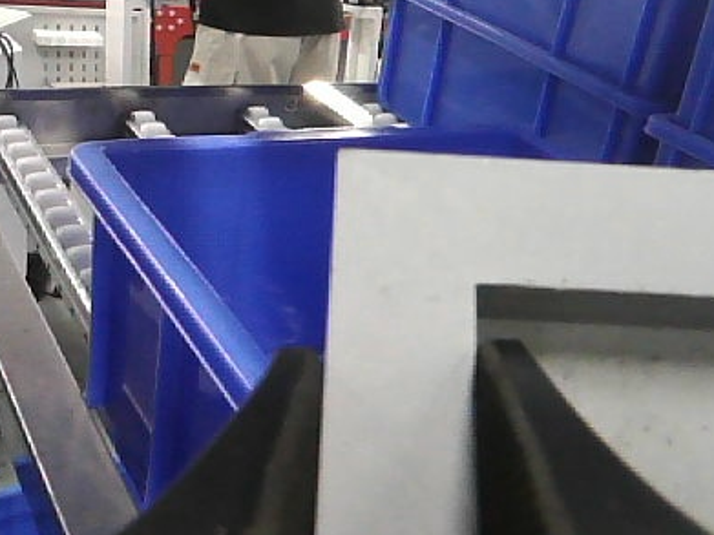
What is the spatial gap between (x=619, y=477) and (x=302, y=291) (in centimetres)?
57.9

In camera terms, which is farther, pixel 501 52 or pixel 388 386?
pixel 501 52

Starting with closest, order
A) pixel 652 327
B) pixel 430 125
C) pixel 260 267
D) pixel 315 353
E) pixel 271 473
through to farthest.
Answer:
pixel 271 473 → pixel 315 353 → pixel 652 327 → pixel 260 267 → pixel 430 125

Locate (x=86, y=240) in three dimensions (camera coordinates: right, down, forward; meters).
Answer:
(-0.237, -0.025, 0.804)

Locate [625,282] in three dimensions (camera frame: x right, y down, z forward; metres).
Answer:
(0.039, 0.002, 0.128)

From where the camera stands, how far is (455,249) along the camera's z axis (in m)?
0.128

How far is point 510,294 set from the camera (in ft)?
0.424

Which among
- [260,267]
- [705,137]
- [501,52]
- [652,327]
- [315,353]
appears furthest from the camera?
[501,52]

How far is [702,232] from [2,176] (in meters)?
0.891

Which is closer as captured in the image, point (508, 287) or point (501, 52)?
point (508, 287)

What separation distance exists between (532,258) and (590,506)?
0.053 m

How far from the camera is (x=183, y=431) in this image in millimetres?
455

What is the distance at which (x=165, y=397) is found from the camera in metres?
0.455

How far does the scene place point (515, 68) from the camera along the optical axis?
970 millimetres

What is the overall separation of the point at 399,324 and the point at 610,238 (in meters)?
0.034

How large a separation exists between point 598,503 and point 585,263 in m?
0.054

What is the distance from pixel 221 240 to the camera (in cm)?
59.7

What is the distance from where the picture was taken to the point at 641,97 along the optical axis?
0.824 m

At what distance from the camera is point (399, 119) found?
1.187 metres

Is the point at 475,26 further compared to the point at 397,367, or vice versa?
the point at 475,26

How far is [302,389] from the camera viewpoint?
0.338 feet

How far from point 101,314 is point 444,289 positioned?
0.447 meters

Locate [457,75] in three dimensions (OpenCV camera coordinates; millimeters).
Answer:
(121, -231, 1063)
